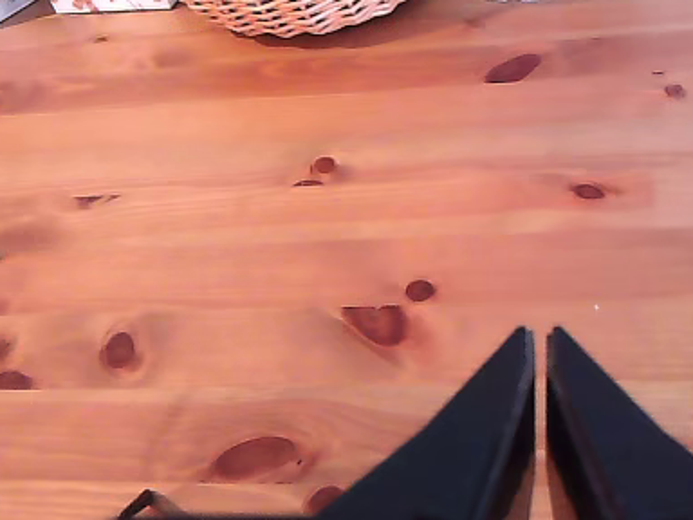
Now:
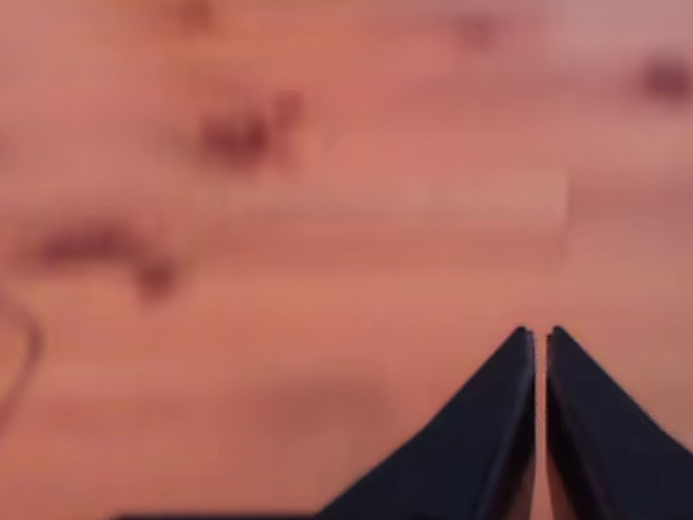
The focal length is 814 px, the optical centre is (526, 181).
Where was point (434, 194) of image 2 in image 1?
hidden
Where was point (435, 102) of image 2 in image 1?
[552, 272]
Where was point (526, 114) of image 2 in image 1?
[640, 291]
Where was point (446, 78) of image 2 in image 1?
[560, 242]
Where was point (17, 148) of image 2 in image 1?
[168, 318]
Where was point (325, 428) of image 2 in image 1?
out of view
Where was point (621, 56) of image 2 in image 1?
out of view
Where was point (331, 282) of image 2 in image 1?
hidden
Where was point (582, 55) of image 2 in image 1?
[690, 216]
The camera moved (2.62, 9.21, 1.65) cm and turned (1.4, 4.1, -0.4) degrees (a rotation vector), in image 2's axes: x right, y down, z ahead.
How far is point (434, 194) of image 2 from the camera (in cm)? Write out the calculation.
Same point in image 1: hidden, so can't triangulate
Depth ~ 33.0 cm
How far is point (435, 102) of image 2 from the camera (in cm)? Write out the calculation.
Same point in image 1: (552, 272)
Lens distortion: small
Without the rotation = (552, 272) rotated by (-1.4, -4.1, 0.4) degrees = (493, 292)
Parallax in y = 292 - 102 = 190 px
Pixels from centre = 292 - 181 = 111 px
Depth = (focal length * move down - pixels from centre * move ahead) / parallax = (814 * 9.21 - 111 * 1.65) / 190 = (7496.94 - 183.15) / 190 = 7313.79 / 190 = 38.5 cm
